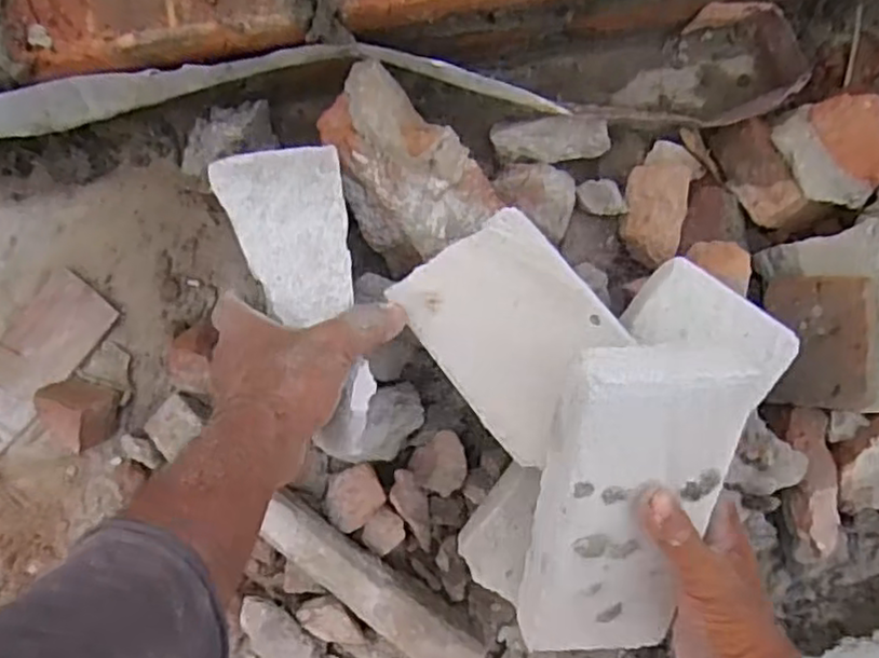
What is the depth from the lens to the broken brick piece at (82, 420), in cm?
54.7
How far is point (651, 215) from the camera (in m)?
0.524
